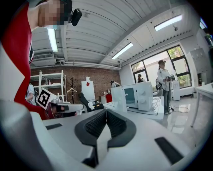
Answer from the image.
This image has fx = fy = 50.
Looking through the camera, the microwave at pixel <137, 97> is about 1.3 ft away.
A string stretched from the spot at pixel <144, 91> to the spot at pixel <75, 98> would measure 8.5 ft.
The spot at pixel <85, 73> is at a depth of 8.5 ft.
The spot at pixel <150, 98> sits 1.1 ft from the camera.
Along the camera's viewing axis, the spot at pixel <144, 91> is 1.1 ft out.
